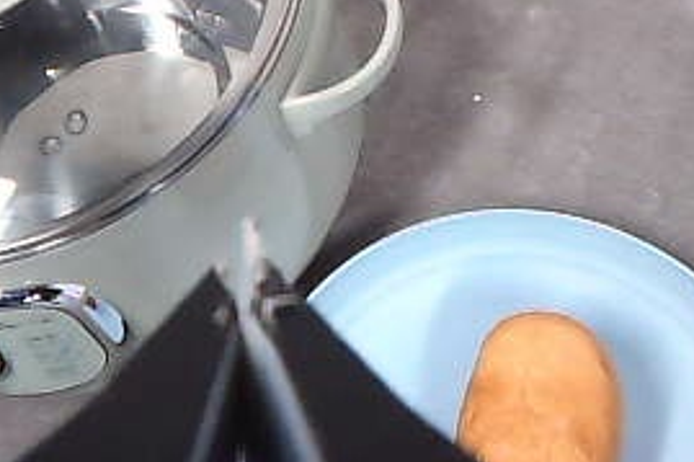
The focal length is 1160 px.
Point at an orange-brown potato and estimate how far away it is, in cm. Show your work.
Location: (543, 396)
Edge pixels: (471, 387), (620, 437)
Size in pixels = sqrt((620 - 471)^2 + (437 - 387)^2) = 157 px
Actual size ≈ 5.1 cm
Depth = focal length * actual size / size in pixels = 1160 * 5.1 / 157 = 37.7 cm
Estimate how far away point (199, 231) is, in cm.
42.6
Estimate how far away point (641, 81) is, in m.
0.525
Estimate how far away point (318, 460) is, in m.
0.086
